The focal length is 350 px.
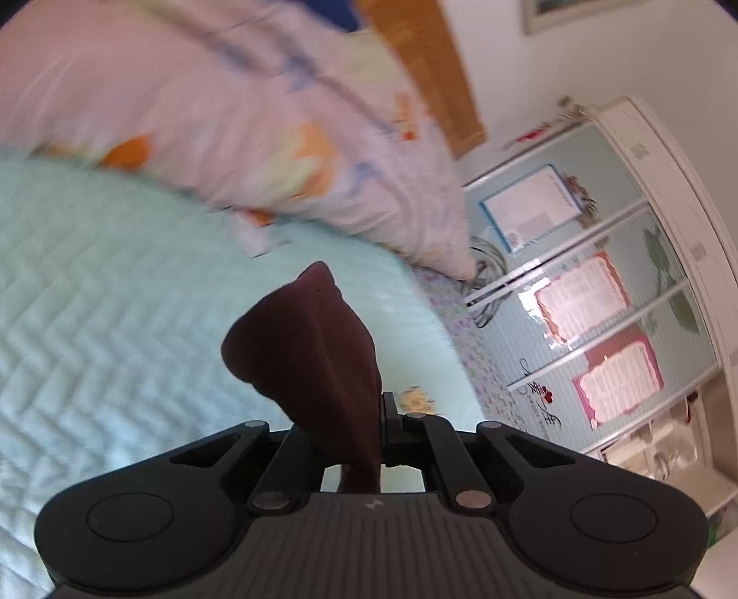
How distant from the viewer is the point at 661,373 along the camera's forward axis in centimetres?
174.6

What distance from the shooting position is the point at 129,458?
0.121 m

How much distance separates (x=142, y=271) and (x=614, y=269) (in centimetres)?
253.5

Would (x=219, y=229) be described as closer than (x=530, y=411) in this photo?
Yes

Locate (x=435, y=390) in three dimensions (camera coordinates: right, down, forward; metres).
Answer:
(0.100, 0.121, 0.541)

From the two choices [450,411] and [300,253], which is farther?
[450,411]

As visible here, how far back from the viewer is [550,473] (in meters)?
0.063

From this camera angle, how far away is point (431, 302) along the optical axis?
2.785ft

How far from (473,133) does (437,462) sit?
170.3 centimetres

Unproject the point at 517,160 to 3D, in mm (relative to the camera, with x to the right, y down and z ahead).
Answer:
(1066, -1154, 2193)

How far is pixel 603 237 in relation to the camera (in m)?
1.965

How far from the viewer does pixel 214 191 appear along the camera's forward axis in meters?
0.252

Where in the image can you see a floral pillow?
[258, 120]

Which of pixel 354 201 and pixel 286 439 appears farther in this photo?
pixel 354 201

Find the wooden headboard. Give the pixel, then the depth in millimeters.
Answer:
[425, 69], 949 millimeters

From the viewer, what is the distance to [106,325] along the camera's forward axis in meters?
0.142

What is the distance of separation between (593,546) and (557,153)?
8.957 ft

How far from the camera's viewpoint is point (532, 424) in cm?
210.5

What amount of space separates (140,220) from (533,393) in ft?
7.807
